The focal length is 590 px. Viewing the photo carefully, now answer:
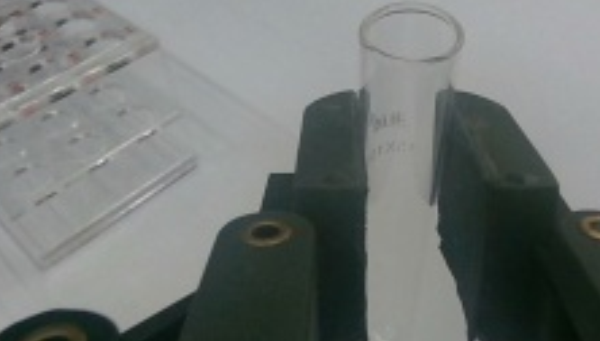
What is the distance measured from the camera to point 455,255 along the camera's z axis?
0.090 m

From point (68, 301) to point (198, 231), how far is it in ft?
0.183

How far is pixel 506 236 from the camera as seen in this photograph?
3.00 inches

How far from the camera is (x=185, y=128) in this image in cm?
30.5

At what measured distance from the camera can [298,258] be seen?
0.226 feet

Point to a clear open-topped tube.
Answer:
(406, 142)

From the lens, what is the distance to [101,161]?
0.258 m

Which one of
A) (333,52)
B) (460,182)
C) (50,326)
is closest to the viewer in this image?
(50,326)

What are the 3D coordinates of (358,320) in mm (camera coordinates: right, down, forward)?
(8, 21, 83)

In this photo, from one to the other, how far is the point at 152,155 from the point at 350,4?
0.168 meters

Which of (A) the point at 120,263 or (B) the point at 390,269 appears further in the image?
(A) the point at 120,263

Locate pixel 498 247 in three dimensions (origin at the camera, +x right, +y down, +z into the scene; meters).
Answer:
(0.027, 0.010, 0.077)

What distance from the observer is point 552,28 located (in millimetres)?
335

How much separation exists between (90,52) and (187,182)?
74 mm

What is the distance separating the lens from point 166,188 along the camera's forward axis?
0.911 feet

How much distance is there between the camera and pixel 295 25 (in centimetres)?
36.3

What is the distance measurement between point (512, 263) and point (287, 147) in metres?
0.214

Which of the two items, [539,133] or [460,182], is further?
[539,133]
